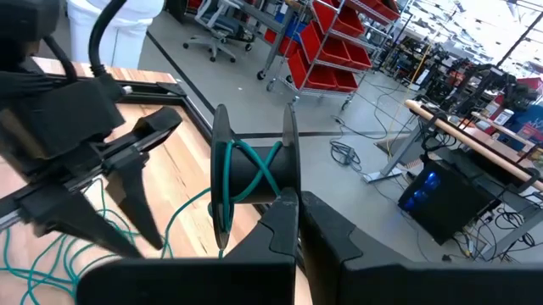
- How far off is the point at (254, 173) from whoever took this picture? Answer in m.
= 0.12
- How far from the camera would you say the point at (313, 131) is? Answer in m.
= 2.89
- From where this photo was taken, how far away is the point at (463, 29)? Answer in m.
= 4.57
